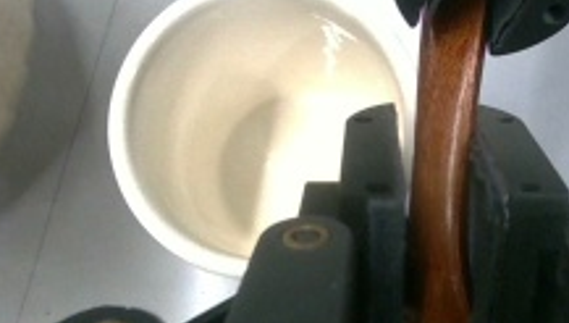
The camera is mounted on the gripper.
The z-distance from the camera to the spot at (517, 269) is 80 millimeters.
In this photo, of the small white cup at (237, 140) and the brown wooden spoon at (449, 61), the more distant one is the small white cup.
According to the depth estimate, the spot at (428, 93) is 93 millimeters from the camera.
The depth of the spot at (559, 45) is 183 millimeters.
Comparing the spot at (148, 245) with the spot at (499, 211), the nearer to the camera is the spot at (499, 211).
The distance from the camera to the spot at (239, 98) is 169 millimeters.
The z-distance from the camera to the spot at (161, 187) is 124 millimeters.
